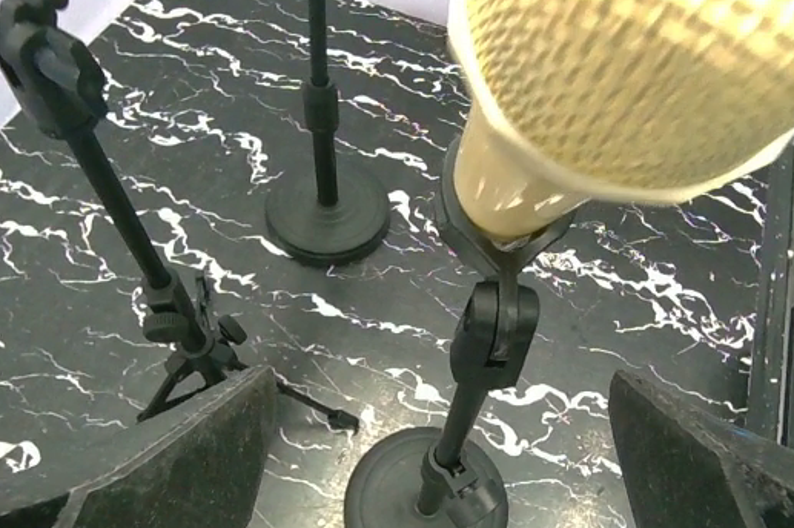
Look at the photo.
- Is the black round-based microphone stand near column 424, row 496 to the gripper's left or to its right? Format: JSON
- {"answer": "left"}
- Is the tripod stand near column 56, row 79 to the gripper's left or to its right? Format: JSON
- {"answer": "left"}
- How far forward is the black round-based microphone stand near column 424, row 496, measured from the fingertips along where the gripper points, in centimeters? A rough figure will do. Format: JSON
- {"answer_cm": 7}
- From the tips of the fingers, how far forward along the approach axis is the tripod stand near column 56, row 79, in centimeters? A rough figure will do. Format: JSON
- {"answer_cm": 9}
